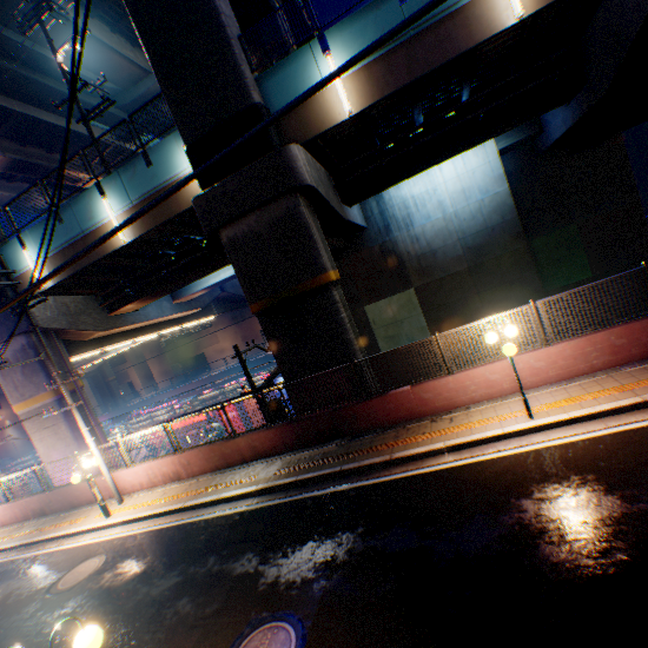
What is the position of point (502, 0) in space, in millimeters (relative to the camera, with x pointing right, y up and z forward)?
(4865, 8781, 10786)

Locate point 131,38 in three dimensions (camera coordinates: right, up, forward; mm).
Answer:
(-13363, 19717, 27272)

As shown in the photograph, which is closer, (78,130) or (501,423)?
(501,423)

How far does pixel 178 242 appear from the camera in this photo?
1824 cm

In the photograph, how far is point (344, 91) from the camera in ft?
40.0

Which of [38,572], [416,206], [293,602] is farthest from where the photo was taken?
[416,206]

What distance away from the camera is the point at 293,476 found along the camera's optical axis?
1049cm

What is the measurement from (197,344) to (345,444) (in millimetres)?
57887

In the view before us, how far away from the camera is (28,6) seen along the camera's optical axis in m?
20.8

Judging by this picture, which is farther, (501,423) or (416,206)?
(416,206)

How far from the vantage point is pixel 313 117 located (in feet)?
41.5

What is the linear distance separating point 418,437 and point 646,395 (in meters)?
4.93

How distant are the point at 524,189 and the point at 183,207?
699 inches

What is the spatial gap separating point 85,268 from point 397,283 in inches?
602

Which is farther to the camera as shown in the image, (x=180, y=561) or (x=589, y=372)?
(x=589, y=372)

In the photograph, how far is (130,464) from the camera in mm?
14394

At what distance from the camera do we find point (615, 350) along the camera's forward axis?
9.36 meters

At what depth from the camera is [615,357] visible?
30.8ft

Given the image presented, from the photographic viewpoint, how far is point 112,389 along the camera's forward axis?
56.6m

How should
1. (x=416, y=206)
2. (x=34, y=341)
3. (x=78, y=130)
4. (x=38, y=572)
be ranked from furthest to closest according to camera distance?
(x=78, y=130) → (x=416, y=206) → (x=34, y=341) → (x=38, y=572)

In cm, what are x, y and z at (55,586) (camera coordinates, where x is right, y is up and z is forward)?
(-740, -725, 1002)

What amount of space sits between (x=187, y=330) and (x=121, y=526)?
56.1m

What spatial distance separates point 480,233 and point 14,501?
85.0ft
